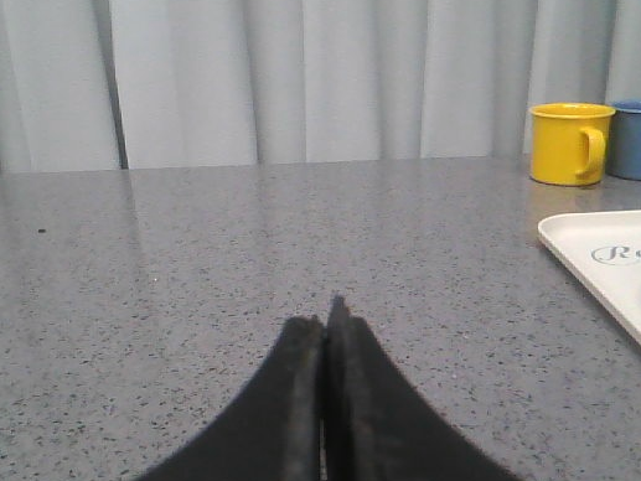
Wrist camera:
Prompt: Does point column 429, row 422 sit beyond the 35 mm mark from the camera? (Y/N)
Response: Y

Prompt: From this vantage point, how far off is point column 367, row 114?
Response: about 687 mm

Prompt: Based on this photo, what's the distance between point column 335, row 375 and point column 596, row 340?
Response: about 256 mm

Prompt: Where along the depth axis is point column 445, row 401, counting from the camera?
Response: about 273 mm

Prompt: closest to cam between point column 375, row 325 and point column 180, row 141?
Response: point column 375, row 325

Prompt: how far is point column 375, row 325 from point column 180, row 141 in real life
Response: about 439 mm

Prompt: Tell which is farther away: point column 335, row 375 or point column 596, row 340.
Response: point column 596, row 340

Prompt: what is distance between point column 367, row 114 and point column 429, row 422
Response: about 630 mm

